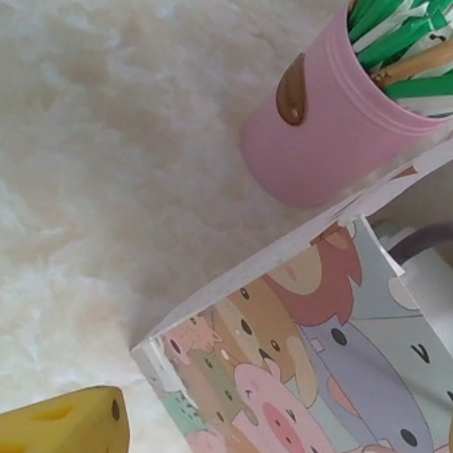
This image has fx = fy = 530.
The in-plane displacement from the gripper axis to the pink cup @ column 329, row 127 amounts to 3 centimetres to the right and 3 centimetres down.
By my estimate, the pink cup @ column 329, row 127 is 36 centimetres from the camera.
